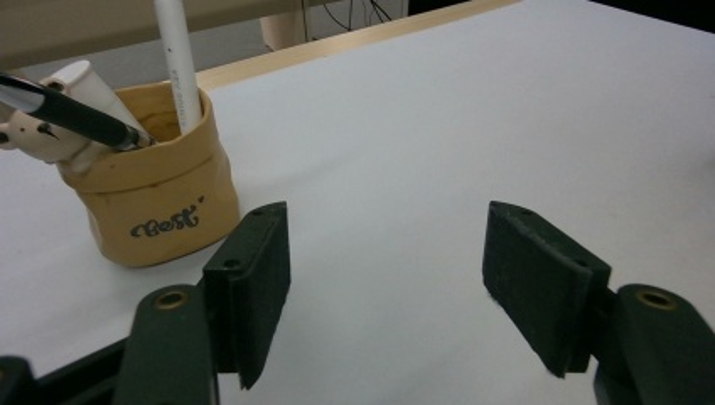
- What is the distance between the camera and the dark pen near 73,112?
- About 0.132 metres.
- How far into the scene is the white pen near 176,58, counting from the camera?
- About 0.182 metres.
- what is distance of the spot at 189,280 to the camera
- About 0.206 metres.
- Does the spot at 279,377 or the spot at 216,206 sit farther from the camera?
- The spot at 216,206.
